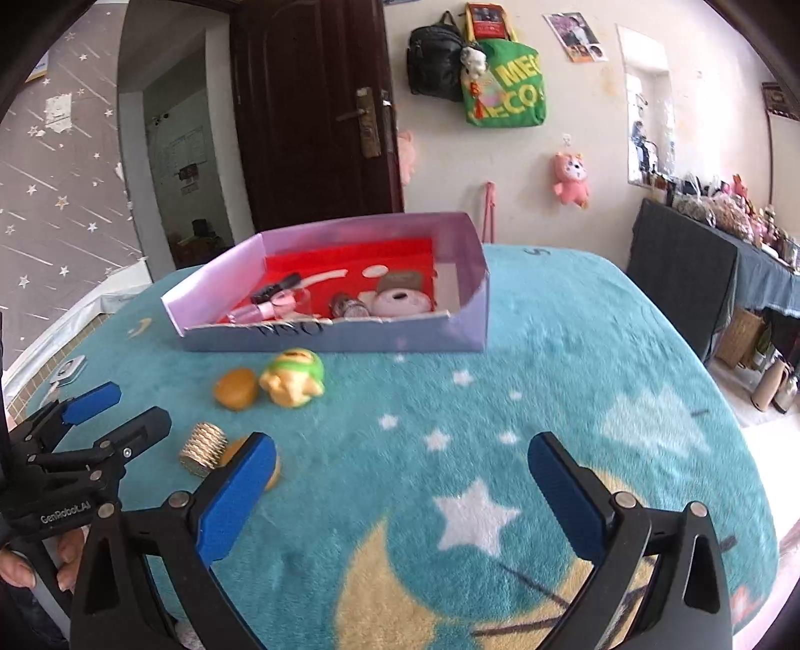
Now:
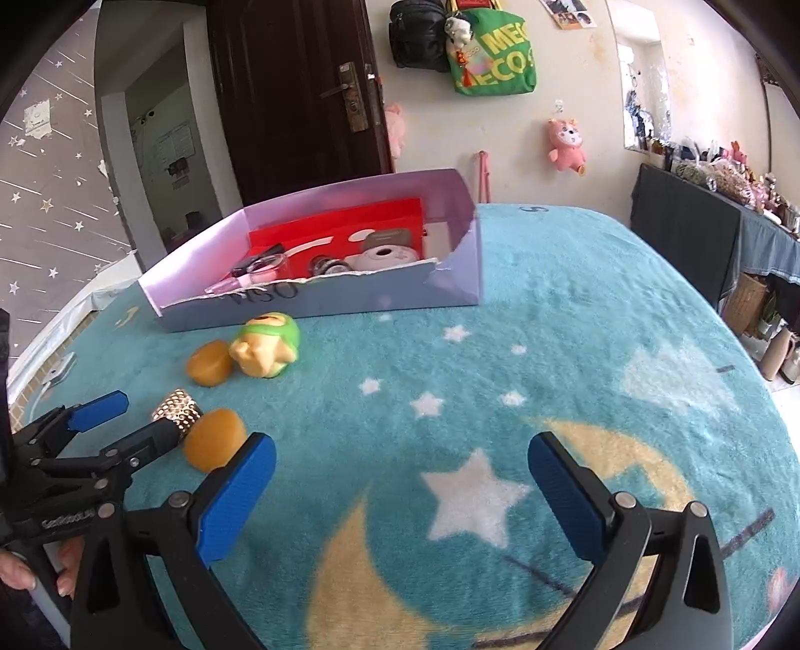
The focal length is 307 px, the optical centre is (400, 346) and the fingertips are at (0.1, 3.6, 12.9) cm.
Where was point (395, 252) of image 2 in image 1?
[410, 298]
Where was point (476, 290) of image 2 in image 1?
[481, 338]
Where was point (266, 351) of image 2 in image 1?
[296, 386]
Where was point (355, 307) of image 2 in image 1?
[372, 347]
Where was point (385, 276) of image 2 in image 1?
[403, 324]
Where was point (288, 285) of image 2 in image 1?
[315, 325]
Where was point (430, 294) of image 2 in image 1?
[440, 340]
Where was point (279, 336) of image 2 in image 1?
[308, 373]
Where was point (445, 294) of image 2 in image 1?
[453, 341]
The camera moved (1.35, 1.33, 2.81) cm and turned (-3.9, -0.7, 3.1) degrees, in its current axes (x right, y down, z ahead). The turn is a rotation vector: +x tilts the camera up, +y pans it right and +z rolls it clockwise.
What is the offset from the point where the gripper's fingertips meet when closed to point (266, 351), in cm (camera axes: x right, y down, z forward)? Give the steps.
Same point in image 1: (296, 386)
Lens distortion: too large to triangulate
Depth ~ 16.3 cm
Right of the camera ~ -7.6 cm
Down from the camera ~ 0.2 cm
From the fingertips = (right, down, depth) - fingertips = (-7.6, 0.2, 16.3) - (0.1, 3.6, 12.9) = (-7.7, -3.4, 3.4) cm
Between the fingers? no
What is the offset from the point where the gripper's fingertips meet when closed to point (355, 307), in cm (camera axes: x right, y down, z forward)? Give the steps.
Same point in image 1: (372, 347)
Lens distortion: small
Corrected for the turn = (372, 347) rotated by (3.9, 0.7, -3.1) degrees = (375, 328)
Parallax in y = 328 - 307 = 21 px
Pixels from centre = 328 - 346 = -18 px
Depth = (focal length * move down - pixels from centre * move ahead) / parallax = (307 * 1.33 - (-18) * 2.81) / 21 = (408.31 - (-50.58)) / 21 = 458.89 / 21 = 21.9 cm
Right of the camera = (x - centre x) * depth / focal length = (355 - 400) * 21.9 / 307 = -3.2 cm
Down from the camera = (y - centre y) * depth / focal length = (307 - 346) * 21.9 / 307 = -2.8 cm
From the fingertips = (right, down, depth) - fingertips = (-3.2, -2.8, 21.9) - (0.1, 3.6, 12.9) = (-3.3, -6.4, 9.0) cm
Between the fingers? no
